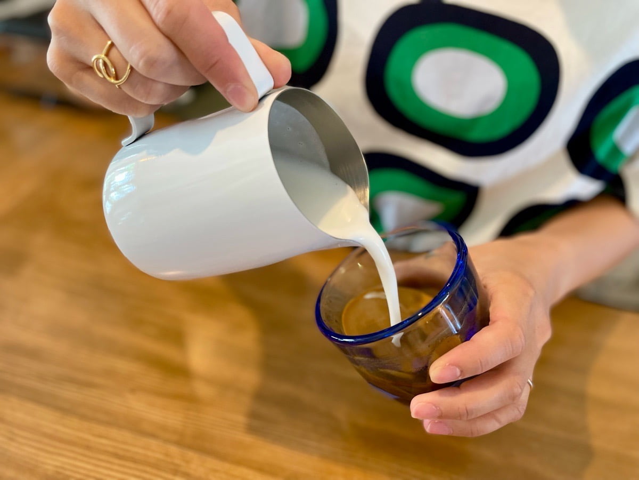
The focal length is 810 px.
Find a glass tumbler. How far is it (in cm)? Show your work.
Location: (418, 330)
Edges: (360, 373), (460, 236)
Size in pixels = sqrt((460 - 360)**2 + (373 - 236)**2) = 170 px
Real size ~ 8.2 cm
Depth = focal length * real size / size in pixels = 810 * 8.2 / 170 = 39.1 cm
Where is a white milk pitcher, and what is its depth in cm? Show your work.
Location: (226, 181)
Edges: (114, 239), (342, 121)
Size in pixels = sqrt((342 - 114)**2 + (239 - 121)**2) = 257 px
Real size ~ 11.6 cm
Depth = focal length * real size / size in pixels = 810 * 11.6 / 257 = 36.6 cm
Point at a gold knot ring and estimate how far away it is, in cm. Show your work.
Location: (108, 67)
Edges: (98, 54), (121, 84)
Size in pixels = sqrt((121 - 98)**2 + (84 - 54)**2) = 38 px
Real size ~ 1.7 cm
Depth = focal length * real size / size in pixels = 810 * 1.7 / 38 = 36.2 cm
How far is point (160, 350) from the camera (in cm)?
50.2
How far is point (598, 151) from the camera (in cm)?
52.6
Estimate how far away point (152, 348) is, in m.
0.50
